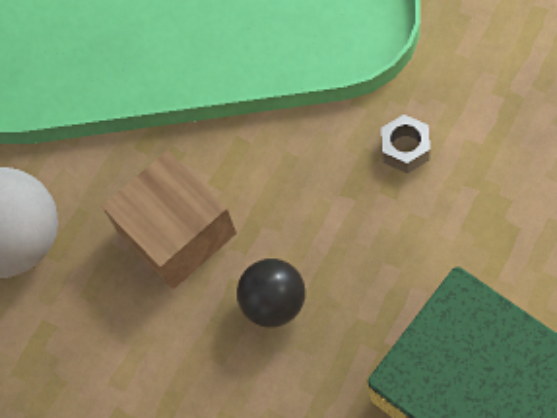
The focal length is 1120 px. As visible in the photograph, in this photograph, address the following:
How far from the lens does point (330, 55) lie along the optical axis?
64.1 cm

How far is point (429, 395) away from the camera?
52.5 cm

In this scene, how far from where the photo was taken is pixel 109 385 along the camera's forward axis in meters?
0.580

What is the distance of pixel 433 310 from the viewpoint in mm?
541
